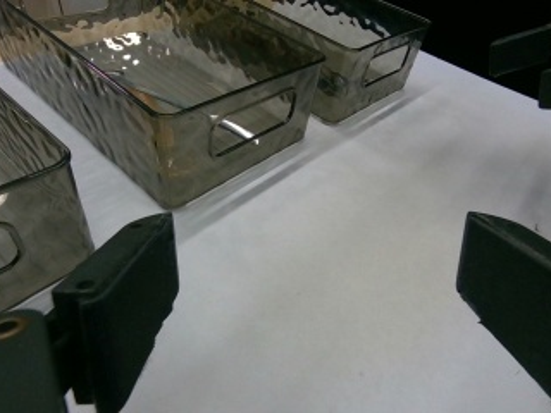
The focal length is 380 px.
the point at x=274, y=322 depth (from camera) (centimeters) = 21.1
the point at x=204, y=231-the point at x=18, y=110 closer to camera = point at x=18, y=110
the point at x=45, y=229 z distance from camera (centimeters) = 18.2
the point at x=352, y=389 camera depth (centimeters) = 18.9
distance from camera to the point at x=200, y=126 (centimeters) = 22.6
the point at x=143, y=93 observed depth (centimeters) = 33.9
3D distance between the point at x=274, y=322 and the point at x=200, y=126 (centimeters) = 12.3
